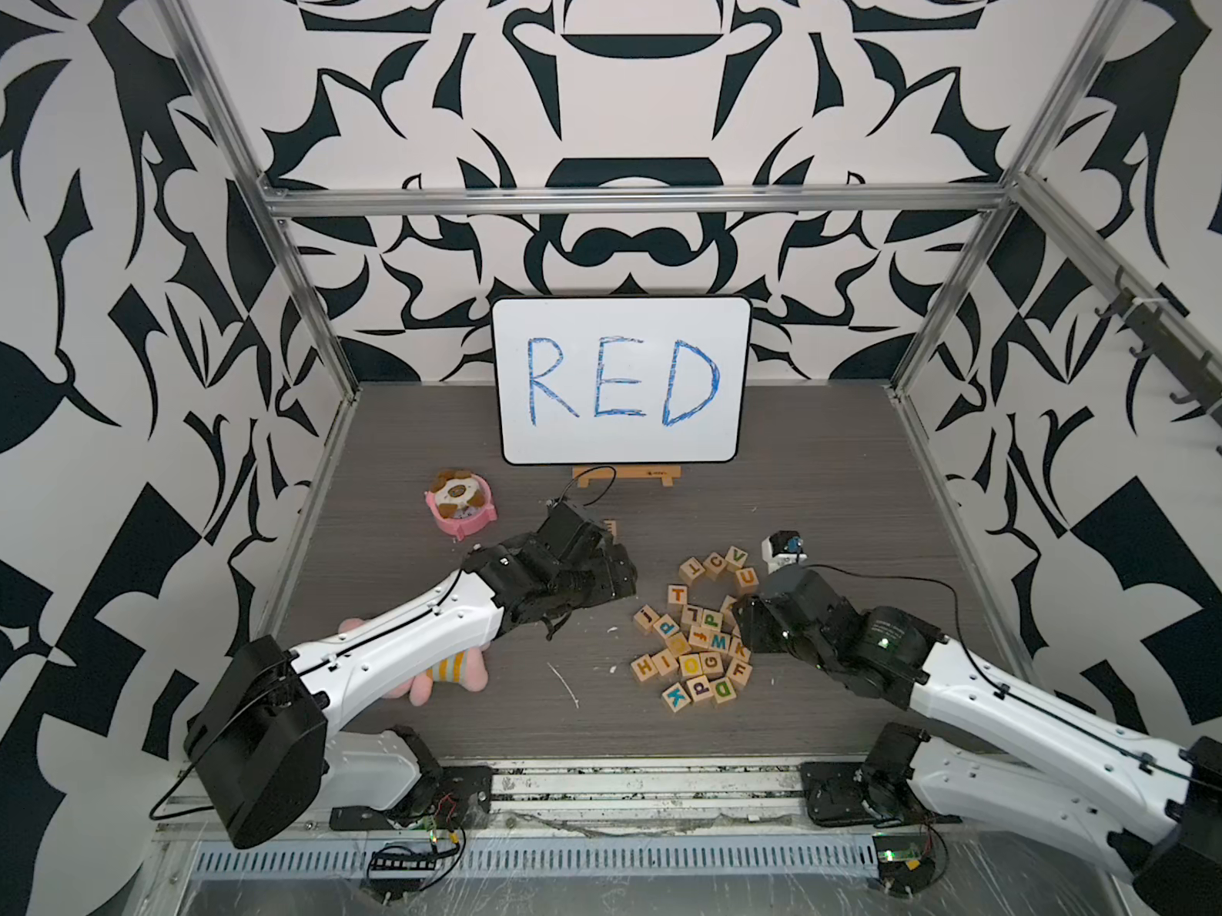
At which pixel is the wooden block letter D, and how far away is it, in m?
(723, 692), 0.815 m
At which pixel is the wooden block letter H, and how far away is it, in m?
(644, 666), 0.840 m
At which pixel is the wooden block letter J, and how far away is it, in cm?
(645, 617), 88.6 cm
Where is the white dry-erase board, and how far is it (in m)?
(579, 379), 0.971 m
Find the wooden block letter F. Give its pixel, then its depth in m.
(738, 672), 0.833 m
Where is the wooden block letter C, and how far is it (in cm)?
(714, 564), 93.7 cm
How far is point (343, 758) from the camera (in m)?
0.52
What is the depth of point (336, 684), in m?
0.44
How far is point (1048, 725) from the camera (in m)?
0.47
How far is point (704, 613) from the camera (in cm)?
88.7
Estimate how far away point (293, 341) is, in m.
1.06
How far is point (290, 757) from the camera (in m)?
0.40
